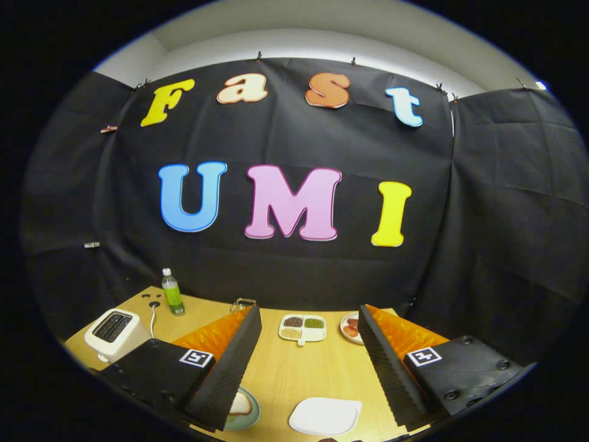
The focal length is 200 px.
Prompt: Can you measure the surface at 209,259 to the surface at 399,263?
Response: Approximately 81.9 cm.

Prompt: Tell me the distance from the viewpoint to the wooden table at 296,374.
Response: Approximately 37.3 cm.

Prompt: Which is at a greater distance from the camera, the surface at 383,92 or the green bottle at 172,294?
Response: The surface at 383,92.

